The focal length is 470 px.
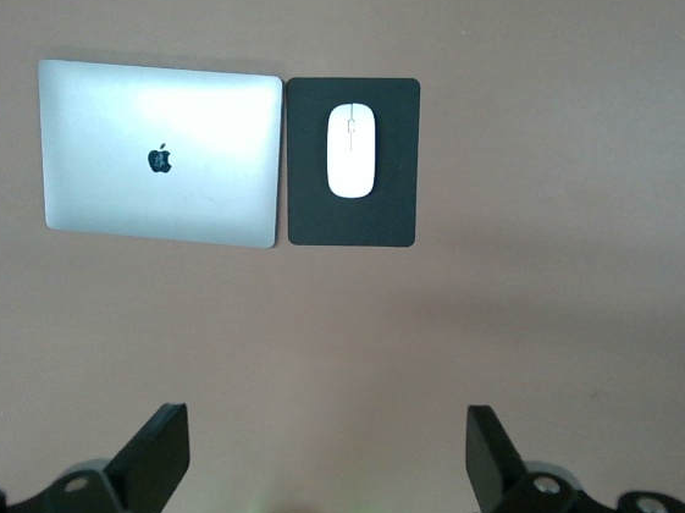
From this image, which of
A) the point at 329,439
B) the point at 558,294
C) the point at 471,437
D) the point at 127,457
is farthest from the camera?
the point at 329,439

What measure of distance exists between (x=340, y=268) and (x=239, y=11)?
335 millimetres

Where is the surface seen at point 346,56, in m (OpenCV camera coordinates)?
(0.005, -0.240, 0.565)

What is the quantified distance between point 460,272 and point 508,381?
168 millimetres

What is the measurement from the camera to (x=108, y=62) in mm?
582

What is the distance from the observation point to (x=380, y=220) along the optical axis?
60.3 centimetres

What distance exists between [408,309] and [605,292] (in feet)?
0.85

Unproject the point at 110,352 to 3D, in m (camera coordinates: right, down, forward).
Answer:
(-0.321, 0.133, 0.663)

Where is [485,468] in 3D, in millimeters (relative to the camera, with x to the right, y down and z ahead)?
(39, 57, 127)

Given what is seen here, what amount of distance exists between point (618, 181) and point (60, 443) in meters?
0.85

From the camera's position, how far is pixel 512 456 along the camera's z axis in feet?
0.39

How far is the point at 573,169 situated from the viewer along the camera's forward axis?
1.894 ft

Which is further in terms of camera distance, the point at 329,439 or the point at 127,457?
the point at 329,439

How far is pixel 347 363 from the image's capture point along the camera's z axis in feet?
2.12

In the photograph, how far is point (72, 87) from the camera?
0.58 meters

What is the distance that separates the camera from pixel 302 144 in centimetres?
58.9

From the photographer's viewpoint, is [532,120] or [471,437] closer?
[471,437]

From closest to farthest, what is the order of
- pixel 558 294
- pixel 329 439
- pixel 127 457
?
pixel 127 457 < pixel 558 294 < pixel 329 439

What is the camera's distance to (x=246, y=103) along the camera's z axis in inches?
22.54

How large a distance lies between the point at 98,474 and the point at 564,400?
2.159 ft

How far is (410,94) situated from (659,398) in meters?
0.53

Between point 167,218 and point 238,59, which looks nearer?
point 238,59

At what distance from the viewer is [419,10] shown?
21.64 inches
